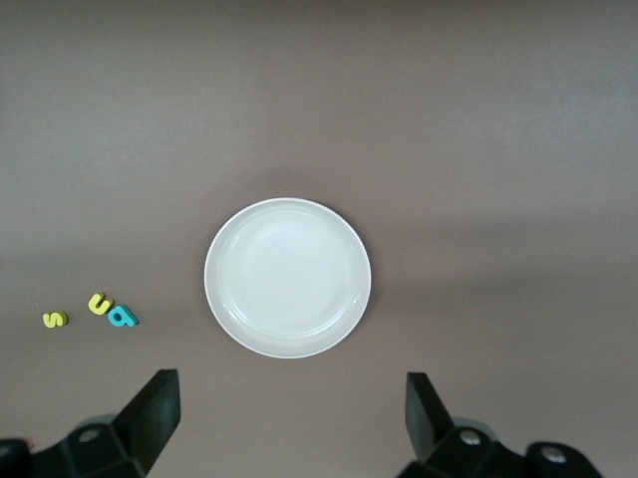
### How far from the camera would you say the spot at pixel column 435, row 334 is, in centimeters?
Depth: 50 centimeters.

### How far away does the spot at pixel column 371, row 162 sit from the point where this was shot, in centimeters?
Maybe 46 centimeters.

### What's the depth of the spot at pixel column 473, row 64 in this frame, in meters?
It's about 0.44 meters away.

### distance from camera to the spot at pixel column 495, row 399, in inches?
Estimated at 20 inches.

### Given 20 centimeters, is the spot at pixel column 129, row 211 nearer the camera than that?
No.

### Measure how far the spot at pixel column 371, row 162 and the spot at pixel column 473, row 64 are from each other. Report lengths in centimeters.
About 16 centimeters, straight-line.

